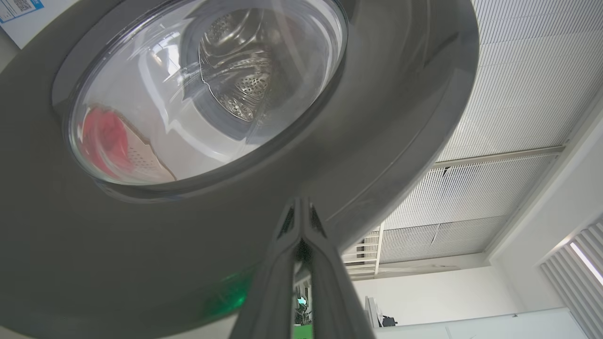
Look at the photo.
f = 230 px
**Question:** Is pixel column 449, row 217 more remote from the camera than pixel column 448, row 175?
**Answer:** Yes.

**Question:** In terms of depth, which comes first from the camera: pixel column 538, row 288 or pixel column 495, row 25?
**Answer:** Pixel column 495, row 25.

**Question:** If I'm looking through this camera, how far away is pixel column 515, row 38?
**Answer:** 1.11 meters.

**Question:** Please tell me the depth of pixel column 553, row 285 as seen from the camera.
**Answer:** 1.70 meters.

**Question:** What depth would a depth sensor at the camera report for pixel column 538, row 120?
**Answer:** 1.40 meters.

